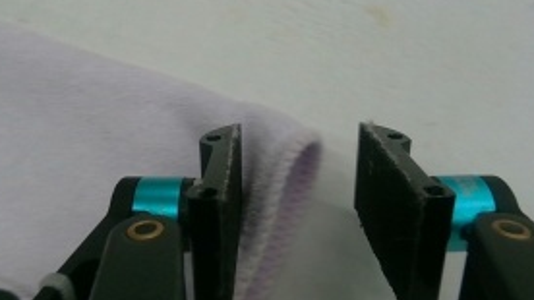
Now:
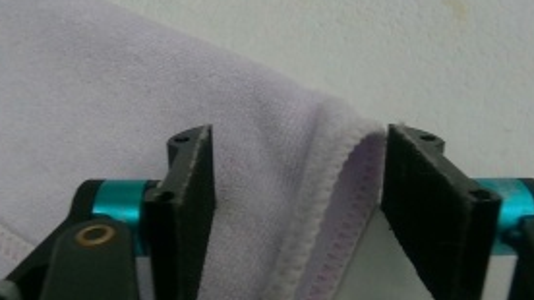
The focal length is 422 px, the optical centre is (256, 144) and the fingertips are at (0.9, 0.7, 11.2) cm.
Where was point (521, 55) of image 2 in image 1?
[441, 54]
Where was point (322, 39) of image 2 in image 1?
[255, 56]
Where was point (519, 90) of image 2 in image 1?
[440, 86]
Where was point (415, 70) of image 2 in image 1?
[342, 77]
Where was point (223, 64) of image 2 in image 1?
[161, 87]
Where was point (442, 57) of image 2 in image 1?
[367, 62]
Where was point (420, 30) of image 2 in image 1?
[347, 39]
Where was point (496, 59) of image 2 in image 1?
[418, 59]
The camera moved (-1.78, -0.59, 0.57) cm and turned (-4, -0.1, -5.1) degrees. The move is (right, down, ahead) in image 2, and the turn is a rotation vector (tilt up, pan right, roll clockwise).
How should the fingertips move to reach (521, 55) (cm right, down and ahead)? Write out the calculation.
Same point in image 1: (441, 54)
Lens distortion: small
With the camera's turn undone = (441, 54) rotated by (4, 0.1, 5.1) degrees = (454, 40)
Shift in x = 454 - 521 = -67 px
Pixels from centre = 454 - 256 = 198 px
Depth = (focal length · move right - pixels from centre · move ahead) / shift = (422 · (-1.78) - 198 · 0.57) / (-67) = (-751.16 - 112.86) / (-67) = -864.02 / (-67) = 12.9 cm
Right of the camera = (x - centre x) · depth / focal length = (521 - 256) · 12.9 / 422 = 8.1 cm
Down from the camera = (y - centre y) · depth / focal length = (55 - 144) · 12.9 / 422 = -2.7 cm
From the fingertips = (right, down, depth) - fingertips = (8.1, -2.7, 12.9) - (0.9, 0.7, 11.2) = (7.2, -3.4, 1.7) cm
Between the fingers? no
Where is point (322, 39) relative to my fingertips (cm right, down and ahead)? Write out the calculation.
Same point in image 1: (255, 56)
Lens distortion: small
With the camera's turn undone = (255, 56) rotated by (4, 0.1, 5.1) degrees = (265, 25)
Shift in x = 265 - 322 = -57 px
Pixels from centre = 265 - 256 = 9 px
Depth = (focal length · move right - pixels from centre · move ahead) / shift = (422 · (-1.78) - 9 · 0.57) / (-57) = (-751.16 - 5.13) / (-57) = -756.29 / (-57) = 13.3 cm
Right of the camera = (x - centre x) · depth / focal length = (322 - 256) · 13.3 / 422 = 2.1 cm
Down from the camera = (y - centre y) · depth / focal length = (39 - 144) · 13.3 / 422 = -3.3 cm
From the fingertips = (right, down, depth) - fingertips = (2.1, -3.3, 13.3) - (0.9, 0.7, 11.2) = (1.2, -4.0, 2.1) cm
Between the fingers? no
